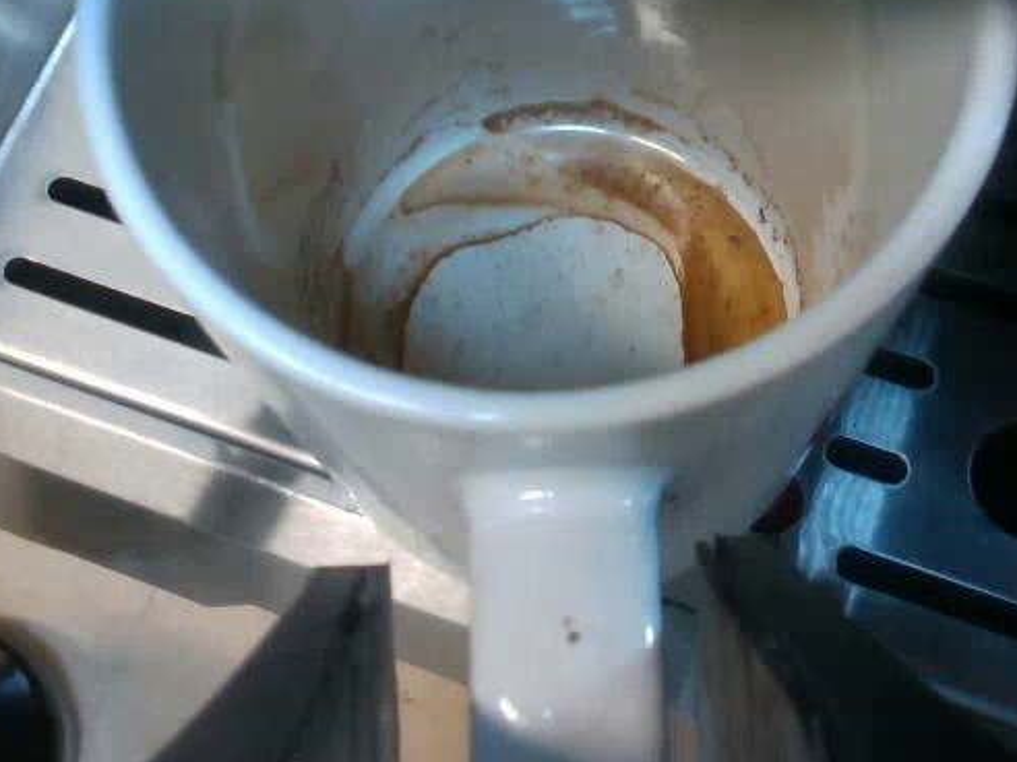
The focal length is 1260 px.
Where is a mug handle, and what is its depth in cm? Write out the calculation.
Pixel: (565, 552)
Opposite edges: (472, 650), (660, 647)
Size in pixels = sqrt((660 - 472)**2 + (650 - 647)**2) = 188 px
Real size ~ 1.6 cm
Distance = focal length * real size / size in pixels = 1260 * 1.6 / 188 = 10.7 cm
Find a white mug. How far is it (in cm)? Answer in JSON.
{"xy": [309, 9], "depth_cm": 14.9}
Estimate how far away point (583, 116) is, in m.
0.18
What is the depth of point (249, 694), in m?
0.10
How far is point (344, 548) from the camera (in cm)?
19.4
